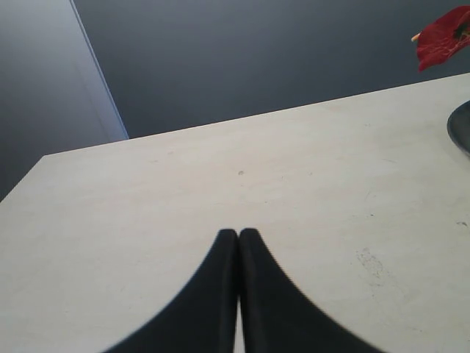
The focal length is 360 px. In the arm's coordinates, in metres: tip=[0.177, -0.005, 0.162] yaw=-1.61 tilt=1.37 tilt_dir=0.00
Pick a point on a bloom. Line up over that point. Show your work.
Bloom: pixel (443, 37)
Where the gripper would land: below the picture
Error right in the picture ≈ 0.243 m
Error up in the picture ≈ 0.367 m
Picture right, in the arm's axes = (cos(yaw), sin(yaw)) = (cos(-1.61), sin(-1.61)) = (-0.039, -0.999)
Picture up, in the arm's axes = (-sin(yaw), cos(yaw)) = (0.999, -0.039)
Move = error right × picture right + error up × picture up = 0.243 × (-0.039, -0.999) + 0.367 × (0.999, -0.039) = (0.357, -0.257) m
Target = tip + move = (0.177, -0.005) + (0.357, -0.257) = (0.534, -0.262) m
Length of the move = √(0.357² + (-0.257)²) = 0.440 m
Lined up before moving (within 0.02 m)? 0.440 ≥ 0.02, so no
